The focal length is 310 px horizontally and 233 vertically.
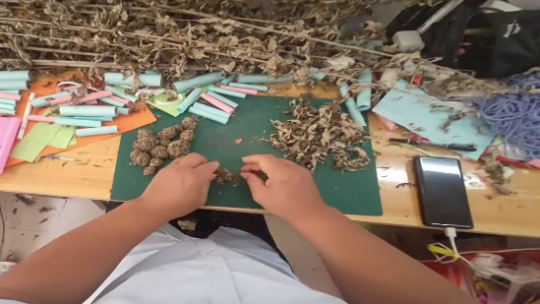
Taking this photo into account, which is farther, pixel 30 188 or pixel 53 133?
pixel 53 133

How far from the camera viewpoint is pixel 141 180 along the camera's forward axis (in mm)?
484

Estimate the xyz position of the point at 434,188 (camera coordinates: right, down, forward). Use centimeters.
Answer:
(25.3, 8.7, 63.1)

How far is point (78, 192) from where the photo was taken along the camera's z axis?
44.1cm

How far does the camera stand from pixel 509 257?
3.503 feet

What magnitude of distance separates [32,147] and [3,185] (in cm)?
10.0

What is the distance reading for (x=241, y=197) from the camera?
1.718 ft

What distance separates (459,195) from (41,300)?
0.669 m

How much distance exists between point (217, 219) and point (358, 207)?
266 mm

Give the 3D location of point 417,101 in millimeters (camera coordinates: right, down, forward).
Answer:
(231, -105, 677)

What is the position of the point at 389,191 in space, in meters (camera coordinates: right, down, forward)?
(0.190, 0.093, 0.624)

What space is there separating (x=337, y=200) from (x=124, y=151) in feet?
1.238

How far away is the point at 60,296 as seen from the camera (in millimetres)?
277

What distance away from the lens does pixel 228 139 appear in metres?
0.575

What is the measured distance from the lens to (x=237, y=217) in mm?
656

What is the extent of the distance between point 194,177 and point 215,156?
0.117 m

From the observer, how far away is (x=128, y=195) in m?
0.461

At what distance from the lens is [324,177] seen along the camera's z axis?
59.9cm

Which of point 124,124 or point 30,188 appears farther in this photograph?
point 124,124

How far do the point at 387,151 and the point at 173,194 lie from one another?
41.5 cm
